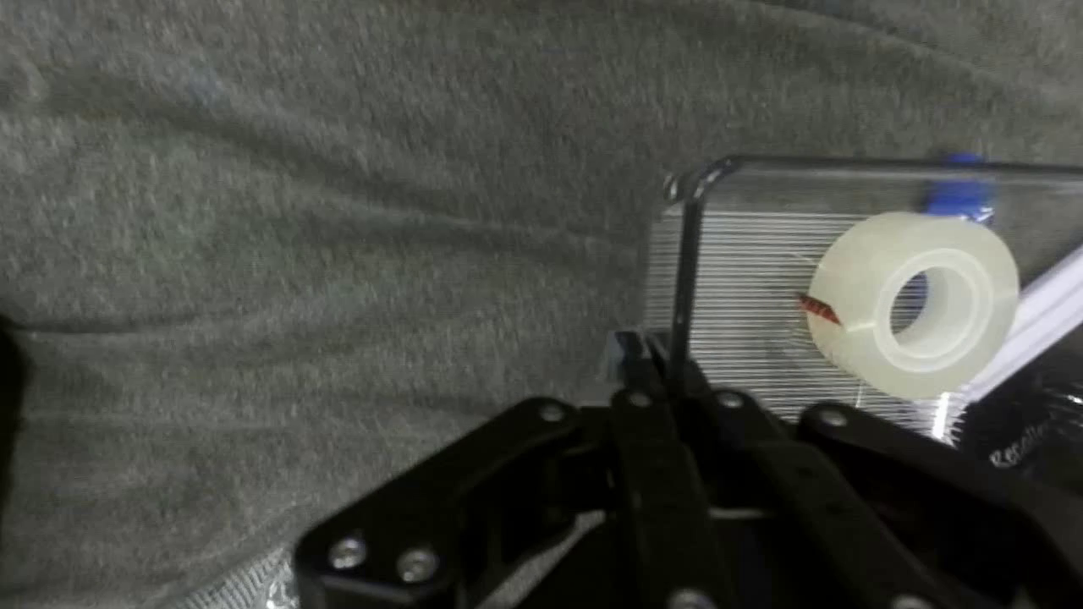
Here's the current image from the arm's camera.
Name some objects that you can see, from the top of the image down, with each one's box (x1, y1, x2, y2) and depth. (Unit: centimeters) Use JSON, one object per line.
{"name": "gray fabric", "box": [0, 0, 1083, 607], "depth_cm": 22.7}
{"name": "clear ribbed plastic object", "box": [643, 159, 1083, 439], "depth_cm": 20.2}
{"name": "clear tape roll", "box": [807, 212, 1019, 399], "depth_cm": 20.1}

